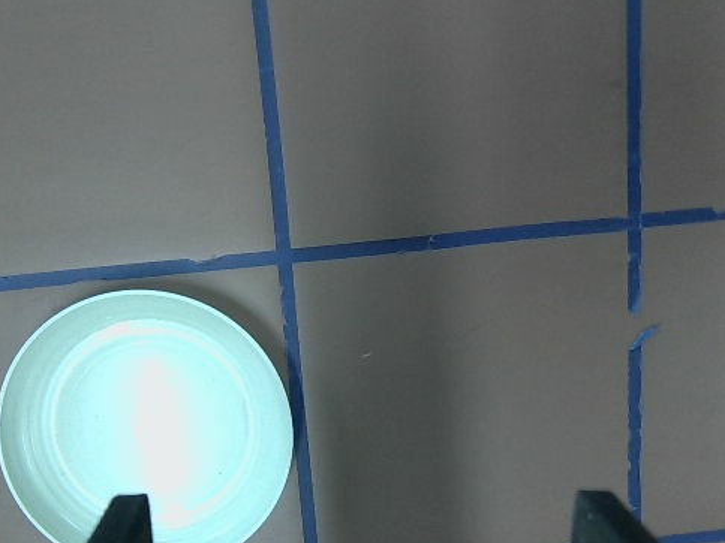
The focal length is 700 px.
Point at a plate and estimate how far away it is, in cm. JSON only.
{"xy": [140, 391], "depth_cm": 47.8}
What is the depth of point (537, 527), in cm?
51.2
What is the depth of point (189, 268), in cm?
47.0
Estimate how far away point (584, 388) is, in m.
0.493
